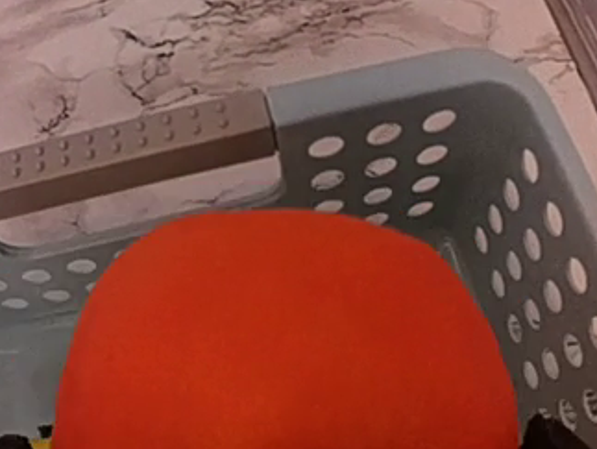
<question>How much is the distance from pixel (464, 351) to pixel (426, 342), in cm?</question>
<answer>0.7 centimetres.</answer>
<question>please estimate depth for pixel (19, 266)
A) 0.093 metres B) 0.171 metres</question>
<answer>B</answer>
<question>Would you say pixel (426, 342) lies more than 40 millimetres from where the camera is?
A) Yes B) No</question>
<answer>A</answer>
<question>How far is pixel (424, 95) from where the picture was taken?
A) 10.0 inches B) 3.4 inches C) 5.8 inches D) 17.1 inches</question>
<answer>C</answer>
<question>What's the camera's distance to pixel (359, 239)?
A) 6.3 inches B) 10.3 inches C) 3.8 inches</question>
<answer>C</answer>
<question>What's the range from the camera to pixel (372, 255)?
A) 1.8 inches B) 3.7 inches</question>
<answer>B</answer>
